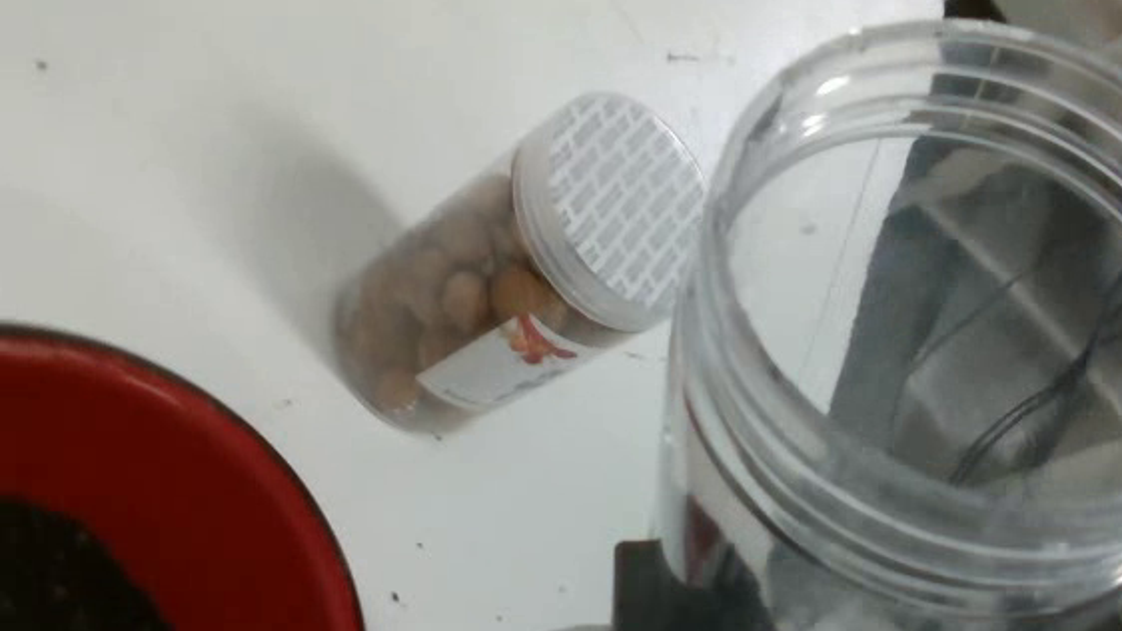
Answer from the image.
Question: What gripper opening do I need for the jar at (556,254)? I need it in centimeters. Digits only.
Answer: 6.0

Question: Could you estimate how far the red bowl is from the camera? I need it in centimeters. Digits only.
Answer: 30.0

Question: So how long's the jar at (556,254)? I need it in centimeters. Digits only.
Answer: 13.1

